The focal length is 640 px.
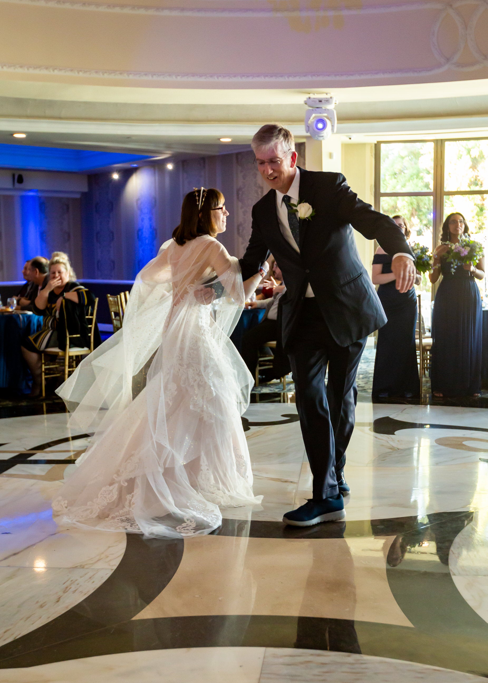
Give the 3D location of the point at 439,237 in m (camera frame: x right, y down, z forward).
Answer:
(3.02, -1.62, 9.95)

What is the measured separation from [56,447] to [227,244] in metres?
7.53

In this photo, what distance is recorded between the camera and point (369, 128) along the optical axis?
8.49m

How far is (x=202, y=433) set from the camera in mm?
3021

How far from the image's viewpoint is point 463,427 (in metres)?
4.73

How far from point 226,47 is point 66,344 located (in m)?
3.29

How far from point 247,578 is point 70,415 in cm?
136

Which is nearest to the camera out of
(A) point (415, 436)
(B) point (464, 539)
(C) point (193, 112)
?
(B) point (464, 539)

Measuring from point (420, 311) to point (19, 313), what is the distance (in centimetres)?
398

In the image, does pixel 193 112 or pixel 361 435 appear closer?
pixel 361 435

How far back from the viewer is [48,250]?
1422cm

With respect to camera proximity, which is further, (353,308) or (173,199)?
(173,199)

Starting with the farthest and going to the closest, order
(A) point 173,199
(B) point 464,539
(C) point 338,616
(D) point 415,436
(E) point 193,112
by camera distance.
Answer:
(A) point 173,199 > (E) point 193,112 > (D) point 415,436 > (B) point 464,539 > (C) point 338,616

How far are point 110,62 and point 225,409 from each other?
14.3ft

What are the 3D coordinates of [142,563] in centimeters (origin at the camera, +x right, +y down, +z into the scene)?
(-39, 85, 246)

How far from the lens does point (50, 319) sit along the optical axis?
6426 mm

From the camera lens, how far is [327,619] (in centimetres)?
201

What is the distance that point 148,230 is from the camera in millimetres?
12820

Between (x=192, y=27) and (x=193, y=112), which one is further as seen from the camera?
(x=193, y=112)

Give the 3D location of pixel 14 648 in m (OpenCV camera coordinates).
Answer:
(-0.67, 0.89, 1.87)

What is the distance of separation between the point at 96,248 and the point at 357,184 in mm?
6602

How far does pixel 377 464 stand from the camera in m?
3.78

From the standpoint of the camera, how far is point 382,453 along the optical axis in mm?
4023
